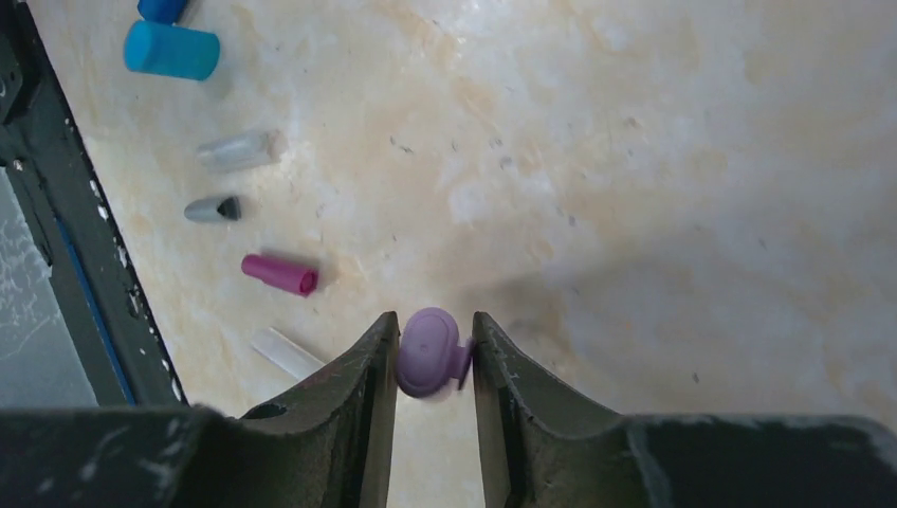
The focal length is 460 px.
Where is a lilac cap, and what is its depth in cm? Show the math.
Location: (426, 358)
Endpoints: (428, 397), (443, 310)
Size in the image = √((443 − 428)² + (397 − 310)²) = 88 px
Actual size ≈ 2.5 cm
Distance = focal length × actual size ÷ size in the image = 460 × 2.5 ÷ 88 = 13.1 cm
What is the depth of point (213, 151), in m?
0.215
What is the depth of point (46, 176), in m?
0.323
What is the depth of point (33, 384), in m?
0.428
